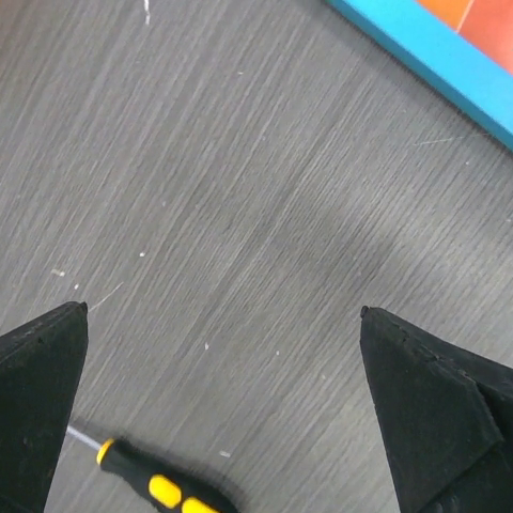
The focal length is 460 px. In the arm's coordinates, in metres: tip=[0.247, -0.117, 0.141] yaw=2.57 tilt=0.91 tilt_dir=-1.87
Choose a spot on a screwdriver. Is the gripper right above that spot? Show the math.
Screwdriver: at (179, 494)
Spot straight below the gripper: (299, 288)
Error right in the picture ~ -0.068 m
Error up in the picture ~ -0.124 m
Picture right, in the arm's axes = (cos(yaw), sin(yaw)) = (cos(2.57), sin(2.57)) = (-0.841, 0.541)
Picture up, in the arm's axes = (-sin(yaw), cos(yaw)) = (-0.541, -0.841)
Move = error right * picture right + error up * picture up = -0.068 * (-0.841, 0.541) + (-0.124) * (-0.541, -0.841) = (0.124, 0.067) m
Goal = tip + move = (0.247, -0.117) + (0.124, 0.067) = (0.371, -0.050) m
Distance to move = sqrt(0.124**2 + 0.067**2) = 0.141 m
Lined up (within 0.02 m)? 0.141 >= 0.02, so no
